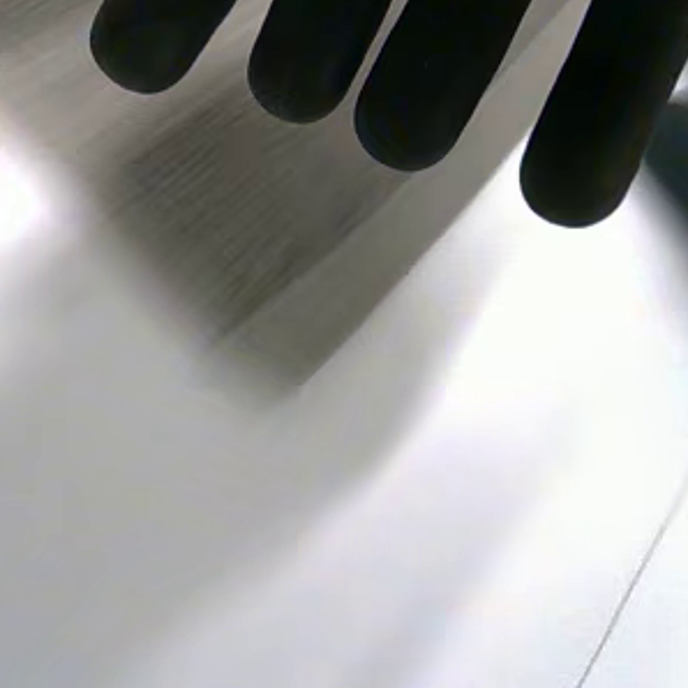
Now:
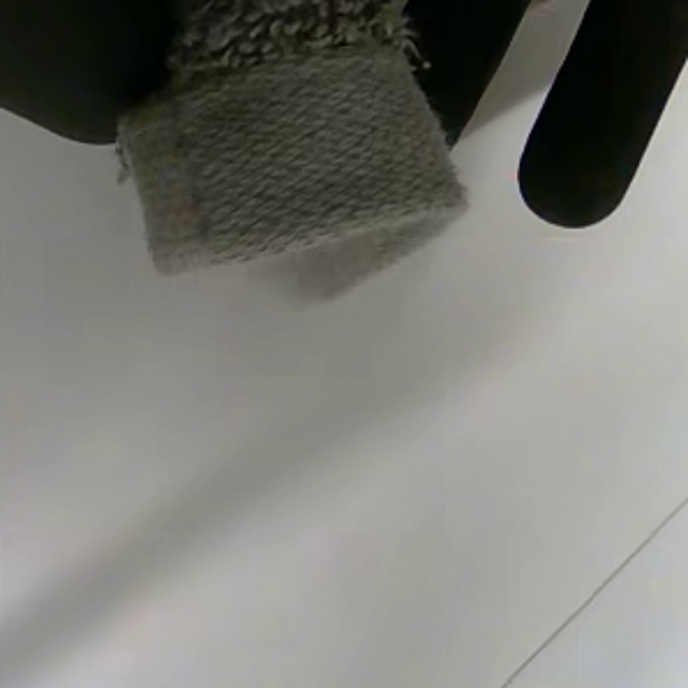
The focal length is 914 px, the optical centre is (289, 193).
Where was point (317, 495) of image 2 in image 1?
out of view
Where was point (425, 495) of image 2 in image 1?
out of view
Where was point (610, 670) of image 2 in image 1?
out of view
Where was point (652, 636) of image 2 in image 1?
out of view
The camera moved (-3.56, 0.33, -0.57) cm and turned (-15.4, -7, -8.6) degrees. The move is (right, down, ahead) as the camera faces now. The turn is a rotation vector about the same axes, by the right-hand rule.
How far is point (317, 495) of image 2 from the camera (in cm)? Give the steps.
In image 1: out of view, so can't triangulate
Estimated depth ≈ 18.6 cm
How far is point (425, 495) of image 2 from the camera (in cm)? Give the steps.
In image 1: out of view, so can't triangulate
Estimated depth ≈ 19.3 cm
